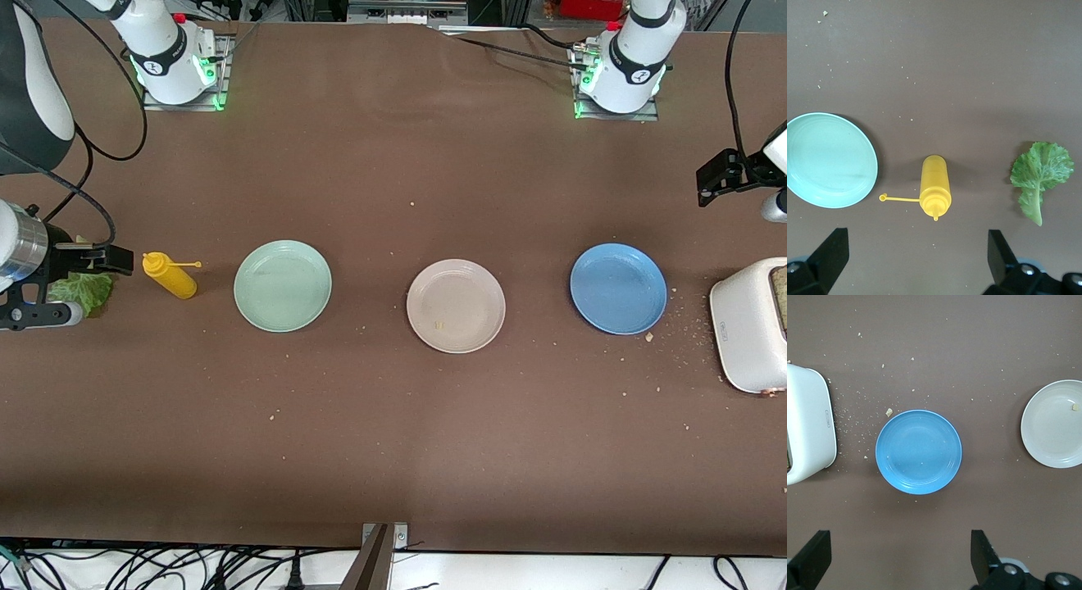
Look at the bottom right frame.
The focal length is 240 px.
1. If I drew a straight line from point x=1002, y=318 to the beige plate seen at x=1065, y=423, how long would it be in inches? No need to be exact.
11
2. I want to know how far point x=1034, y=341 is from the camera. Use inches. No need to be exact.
21
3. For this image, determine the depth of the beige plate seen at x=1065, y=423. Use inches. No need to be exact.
22
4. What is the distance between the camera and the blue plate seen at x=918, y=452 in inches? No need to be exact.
22
